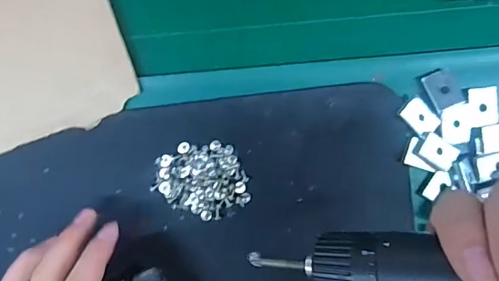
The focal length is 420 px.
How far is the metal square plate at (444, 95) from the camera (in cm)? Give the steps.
Endpoints: (432, 71), (450, 106)
Actual size ≈ 2.8 cm
Size in the image = √((450 − 432)² + (106 − 71)²) = 39 px
Distance from the camera = focal length × actual size ÷ size in the image = 420 × 2.8 ÷ 39 = 30.2 cm
